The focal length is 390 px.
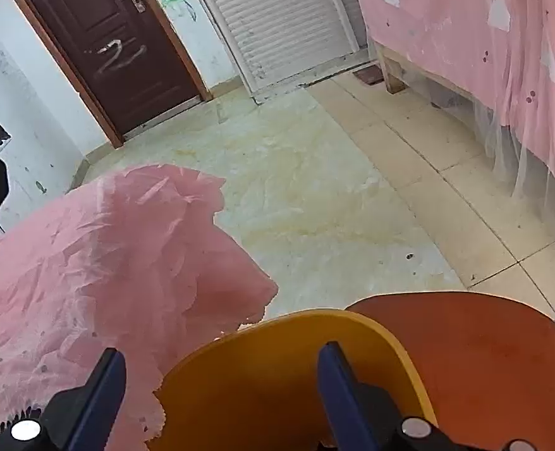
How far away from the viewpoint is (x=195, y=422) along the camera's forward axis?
0.306 m

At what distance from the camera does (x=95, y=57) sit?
257.5 cm

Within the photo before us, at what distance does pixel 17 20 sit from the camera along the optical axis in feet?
7.094

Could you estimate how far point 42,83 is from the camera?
2510mm

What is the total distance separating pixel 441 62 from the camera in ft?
4.228

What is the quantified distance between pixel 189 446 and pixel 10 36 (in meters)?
3.204

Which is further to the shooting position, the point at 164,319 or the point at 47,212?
the point at 47,212

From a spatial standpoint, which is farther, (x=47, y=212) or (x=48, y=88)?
(x=48, y=88)

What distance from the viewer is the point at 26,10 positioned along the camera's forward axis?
7.018 ft

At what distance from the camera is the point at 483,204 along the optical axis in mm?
1169

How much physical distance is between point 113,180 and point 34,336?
7.39 inches

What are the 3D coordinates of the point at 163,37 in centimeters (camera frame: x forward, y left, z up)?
(261.2, 81.1, 145.3)

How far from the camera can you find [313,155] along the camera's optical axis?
174.9cm

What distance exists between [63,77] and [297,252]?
8.083 ft

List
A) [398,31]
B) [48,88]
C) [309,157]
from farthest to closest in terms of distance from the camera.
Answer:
[48,88] > [309,157] > [398,31]

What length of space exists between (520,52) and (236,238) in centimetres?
120.3

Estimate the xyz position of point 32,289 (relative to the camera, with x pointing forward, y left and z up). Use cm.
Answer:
(24.4, 18.1, -4.6)

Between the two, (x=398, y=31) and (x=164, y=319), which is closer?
(x=164, y=319)

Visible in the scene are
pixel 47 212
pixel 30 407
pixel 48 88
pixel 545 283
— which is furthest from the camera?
pixel 48 88

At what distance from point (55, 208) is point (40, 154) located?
8.194 ft

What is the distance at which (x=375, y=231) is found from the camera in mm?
1267

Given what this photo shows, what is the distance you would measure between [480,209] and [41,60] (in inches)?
119.22

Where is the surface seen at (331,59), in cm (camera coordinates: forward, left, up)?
(237.6, -38.2, 109.0)
